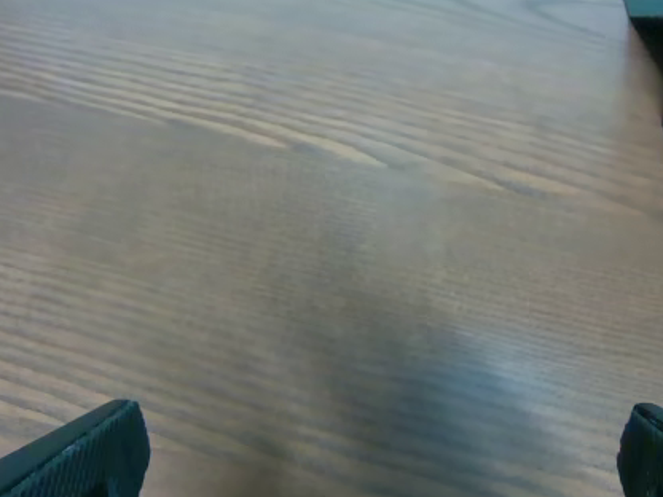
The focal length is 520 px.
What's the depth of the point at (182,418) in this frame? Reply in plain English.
It's about 21.5 cm away.
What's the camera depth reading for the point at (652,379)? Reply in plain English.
About 22.7 cm from the camera.
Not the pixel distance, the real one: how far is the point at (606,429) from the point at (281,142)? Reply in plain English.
My estimate is 23.2 cm.
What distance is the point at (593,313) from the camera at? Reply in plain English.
Maybe 24.9 cm.
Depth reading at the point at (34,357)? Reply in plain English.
It's 23.0 cm away.
